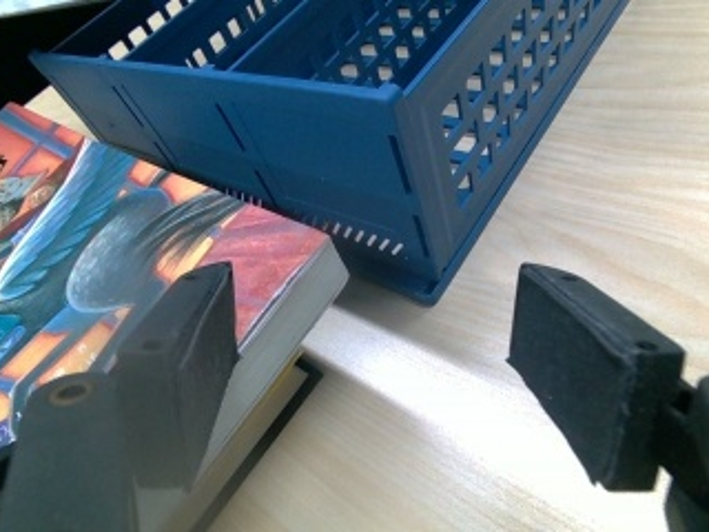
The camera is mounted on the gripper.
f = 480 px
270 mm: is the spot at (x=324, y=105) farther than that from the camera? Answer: No
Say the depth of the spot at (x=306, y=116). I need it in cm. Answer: 15.1 cm
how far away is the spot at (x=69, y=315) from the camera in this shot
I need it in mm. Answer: 150 mm
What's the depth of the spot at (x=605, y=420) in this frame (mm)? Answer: 74 mm
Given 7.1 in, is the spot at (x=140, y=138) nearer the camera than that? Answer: No
